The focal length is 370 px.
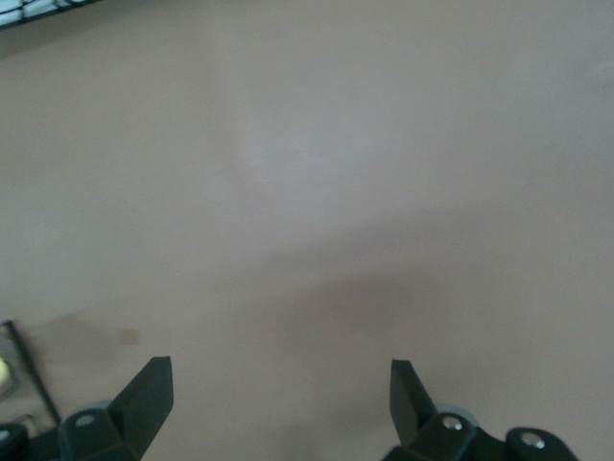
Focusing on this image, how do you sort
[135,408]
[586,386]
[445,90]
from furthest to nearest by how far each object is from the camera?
[586,386], [445,90], [135,408]

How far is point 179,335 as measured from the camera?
54.4cm

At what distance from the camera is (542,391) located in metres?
0.542

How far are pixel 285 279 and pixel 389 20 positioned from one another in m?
0.380

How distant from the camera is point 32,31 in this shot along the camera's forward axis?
0.503m

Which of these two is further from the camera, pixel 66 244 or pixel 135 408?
pixel 66 244

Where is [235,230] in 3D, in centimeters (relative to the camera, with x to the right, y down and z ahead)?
(-10.5, -0.1, 52.7)

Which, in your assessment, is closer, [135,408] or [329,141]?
[135,408]

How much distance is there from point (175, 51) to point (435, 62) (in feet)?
1.161

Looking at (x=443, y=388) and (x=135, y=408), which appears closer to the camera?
(x=135, y=408)

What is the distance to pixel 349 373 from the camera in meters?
0.545

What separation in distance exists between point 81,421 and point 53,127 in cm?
53.9

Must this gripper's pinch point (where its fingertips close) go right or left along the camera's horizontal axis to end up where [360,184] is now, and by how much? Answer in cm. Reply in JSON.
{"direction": "right", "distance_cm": 8.1}

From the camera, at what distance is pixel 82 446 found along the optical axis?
97 millimetres

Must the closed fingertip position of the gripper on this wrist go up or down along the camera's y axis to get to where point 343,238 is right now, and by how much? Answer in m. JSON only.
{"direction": "up", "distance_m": 0.050}

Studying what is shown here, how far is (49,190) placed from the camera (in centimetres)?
52.5

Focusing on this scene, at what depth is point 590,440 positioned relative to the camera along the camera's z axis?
21.57 inches

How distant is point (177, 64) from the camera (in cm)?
50.5

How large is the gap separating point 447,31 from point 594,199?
0.309 m

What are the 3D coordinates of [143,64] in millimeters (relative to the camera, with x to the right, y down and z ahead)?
(-228, -229, 505)

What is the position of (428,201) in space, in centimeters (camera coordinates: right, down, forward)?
(16.6, -4.3, 51.8)

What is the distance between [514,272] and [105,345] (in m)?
0.607

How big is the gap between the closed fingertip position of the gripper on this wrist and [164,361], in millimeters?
51

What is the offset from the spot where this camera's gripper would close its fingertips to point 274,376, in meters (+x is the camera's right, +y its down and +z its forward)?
(-0.040, 0.153, 0.384)

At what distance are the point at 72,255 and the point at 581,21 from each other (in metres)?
0.774

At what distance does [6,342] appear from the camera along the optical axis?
0.547 metres

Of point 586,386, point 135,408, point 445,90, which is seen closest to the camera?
point 135,408
